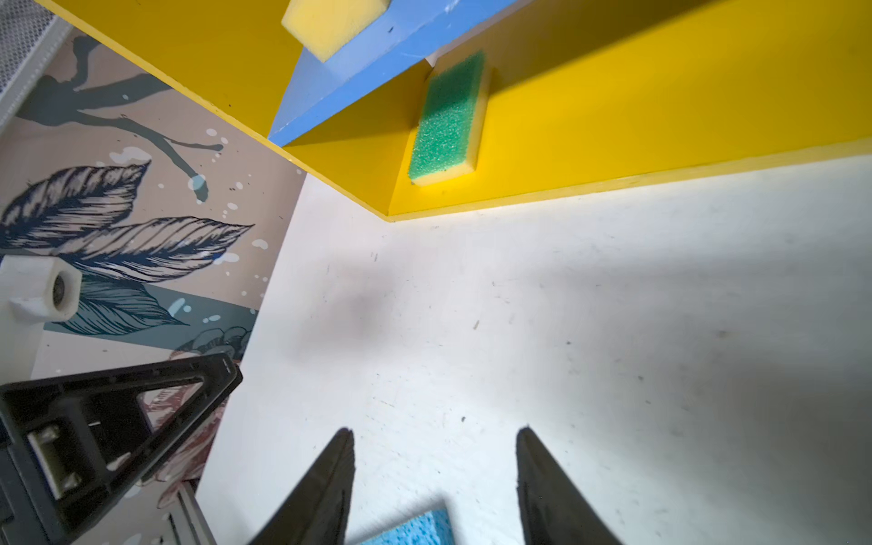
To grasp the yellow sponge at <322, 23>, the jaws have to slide left.
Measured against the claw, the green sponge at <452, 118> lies right.
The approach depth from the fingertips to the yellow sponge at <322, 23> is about 0.159 meters.
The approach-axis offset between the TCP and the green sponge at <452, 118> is 0.249 meters.
